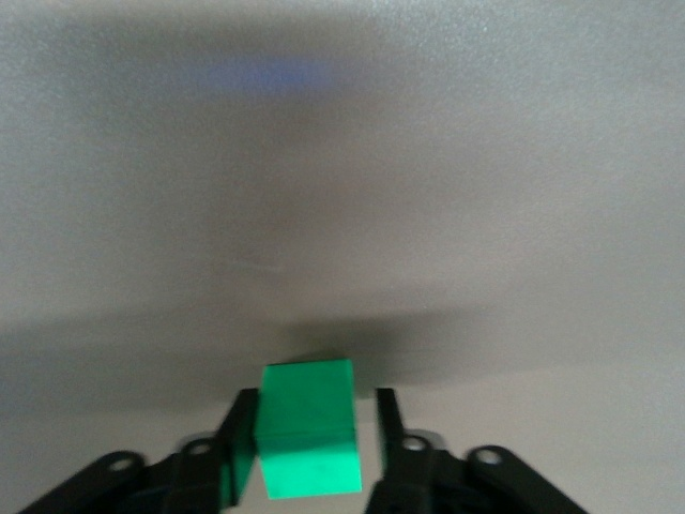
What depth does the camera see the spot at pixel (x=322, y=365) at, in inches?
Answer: The spot at pixel (x=322, y=365) sits about 6.4 in away.
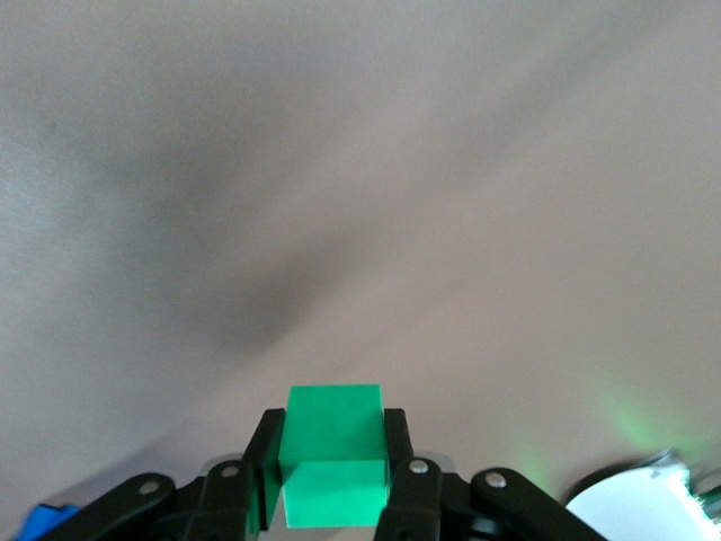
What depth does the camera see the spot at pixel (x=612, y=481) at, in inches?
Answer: The spot at pixel (x=612, y=481) sits about 20.7 in away.
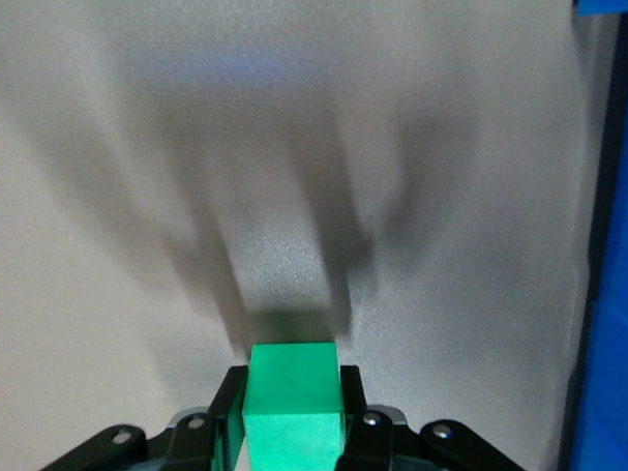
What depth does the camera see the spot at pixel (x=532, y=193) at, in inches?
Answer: The spot at pixel (x=532, y=193) sits about 5.6 in away.
